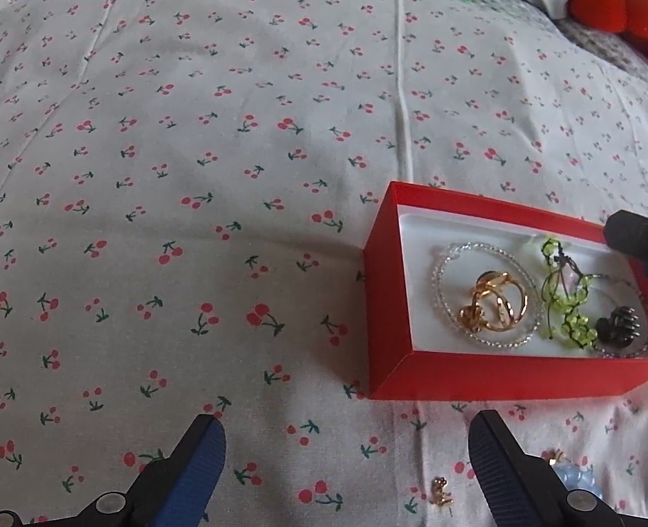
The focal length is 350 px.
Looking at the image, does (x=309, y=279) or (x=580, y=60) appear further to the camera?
(x=580, y=60)

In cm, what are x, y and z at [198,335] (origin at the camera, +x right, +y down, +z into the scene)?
(-6.1, 3.4, 19.2)

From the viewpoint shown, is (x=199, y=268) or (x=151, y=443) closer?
(x=151, y=443)

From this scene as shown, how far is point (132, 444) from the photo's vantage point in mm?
160

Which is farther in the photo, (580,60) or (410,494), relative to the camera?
(580,60)

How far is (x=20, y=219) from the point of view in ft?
0.726

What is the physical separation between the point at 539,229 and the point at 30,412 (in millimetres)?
300

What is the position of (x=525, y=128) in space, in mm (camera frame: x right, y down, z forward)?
(184, -130, 335)

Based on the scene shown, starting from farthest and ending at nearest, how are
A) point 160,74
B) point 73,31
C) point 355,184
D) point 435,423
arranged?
point 73,31 > point 160,74 > point 355,184 > point 435,423

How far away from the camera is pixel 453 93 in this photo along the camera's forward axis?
0.346 m

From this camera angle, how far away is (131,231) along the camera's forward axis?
0.222 meters

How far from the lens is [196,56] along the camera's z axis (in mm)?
327

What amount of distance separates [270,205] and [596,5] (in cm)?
80.3

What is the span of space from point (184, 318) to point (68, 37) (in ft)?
1.235

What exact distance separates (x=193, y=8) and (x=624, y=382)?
478 mm

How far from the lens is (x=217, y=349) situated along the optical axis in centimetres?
18.9

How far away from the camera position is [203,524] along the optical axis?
0.146 meters

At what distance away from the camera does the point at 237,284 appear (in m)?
0.210

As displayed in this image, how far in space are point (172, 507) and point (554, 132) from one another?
1.366ft

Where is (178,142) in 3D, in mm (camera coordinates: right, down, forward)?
(-102, -86, 268)

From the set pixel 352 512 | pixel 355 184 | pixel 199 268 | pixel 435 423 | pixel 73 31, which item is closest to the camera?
pixel 352 512

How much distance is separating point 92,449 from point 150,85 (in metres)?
0.279

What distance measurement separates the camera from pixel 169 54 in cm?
32.7
